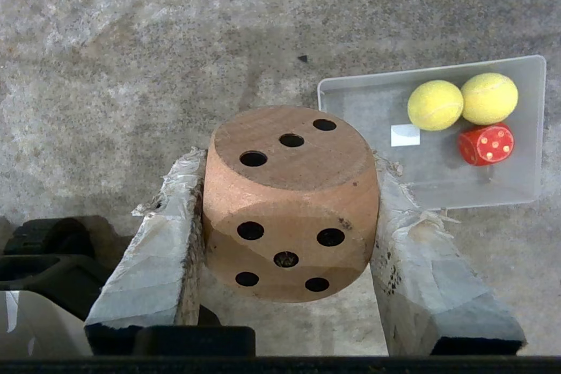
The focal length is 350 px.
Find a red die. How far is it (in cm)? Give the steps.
Pixel: (486, 144)
Opposite edges: (483, 127), (490, 164)
Apparent size = √((490 − 483)² + (164 − 127)²) = 38 px
True size ≈ 5.0 cm
Depth = focal length × true size / apparent size = 350 × 5.0 / 38 = 46.1 cm
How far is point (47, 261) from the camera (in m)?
0.38
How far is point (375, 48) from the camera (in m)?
0.48
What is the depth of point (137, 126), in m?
0.53
